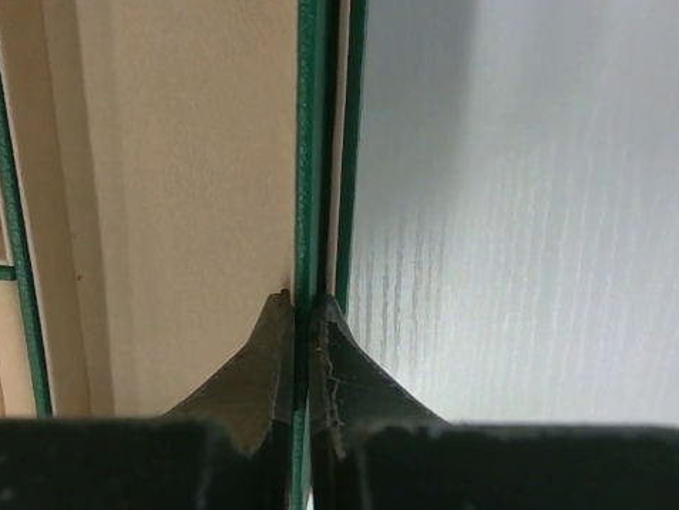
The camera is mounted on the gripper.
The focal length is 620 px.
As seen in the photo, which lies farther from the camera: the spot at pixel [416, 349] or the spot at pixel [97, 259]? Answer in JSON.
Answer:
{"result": "spot at pixel [416, 349]"}
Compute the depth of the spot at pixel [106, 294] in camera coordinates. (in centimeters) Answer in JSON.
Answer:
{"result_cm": 14.7}
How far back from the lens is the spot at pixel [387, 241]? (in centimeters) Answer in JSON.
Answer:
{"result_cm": 21.5}
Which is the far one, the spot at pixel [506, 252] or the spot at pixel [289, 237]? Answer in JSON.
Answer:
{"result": "spot at pixel [506, 252]"}
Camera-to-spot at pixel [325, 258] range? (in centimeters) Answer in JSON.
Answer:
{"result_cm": 14.3}
